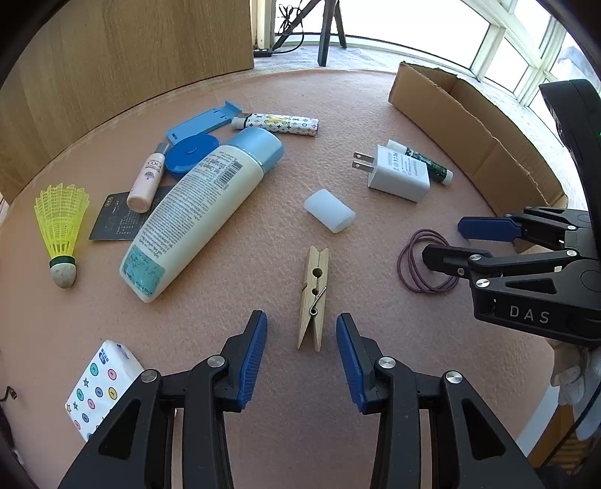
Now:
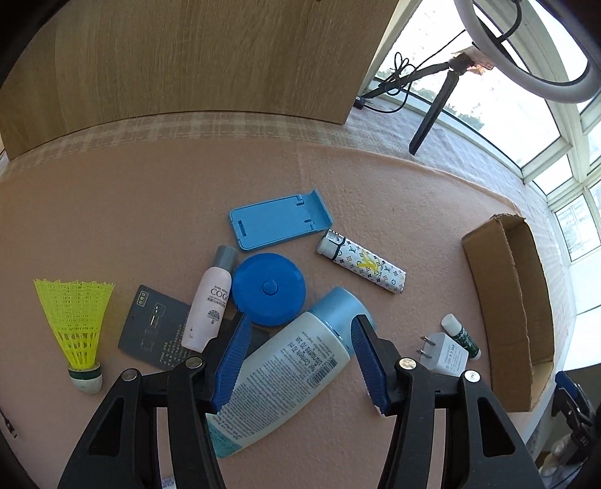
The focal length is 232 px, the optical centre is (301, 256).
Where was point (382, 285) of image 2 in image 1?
[295, 131]
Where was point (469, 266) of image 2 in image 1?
[407, 117]
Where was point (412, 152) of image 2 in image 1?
[322, 65]
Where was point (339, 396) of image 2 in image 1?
[273, 217]
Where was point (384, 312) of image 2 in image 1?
[306, 149]
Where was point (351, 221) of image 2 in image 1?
[262, 108]
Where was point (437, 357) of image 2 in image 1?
[375, 162]
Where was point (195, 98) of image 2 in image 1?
[136, 94]
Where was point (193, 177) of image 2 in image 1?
[142, 131]
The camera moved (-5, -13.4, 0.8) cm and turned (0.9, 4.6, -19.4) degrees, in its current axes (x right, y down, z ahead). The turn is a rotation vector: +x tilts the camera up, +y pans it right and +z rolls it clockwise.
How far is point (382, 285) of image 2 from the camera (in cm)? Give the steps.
Match in image 1: (295, 131)
Lens distortion: too large to triangulate
Estimated depth ~ 18.4 cm
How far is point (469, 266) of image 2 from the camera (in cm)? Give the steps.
Match in image 1: (407, 117)
Lens distortion: too large to triangulate
Estimated depth ~ 24.1 cm
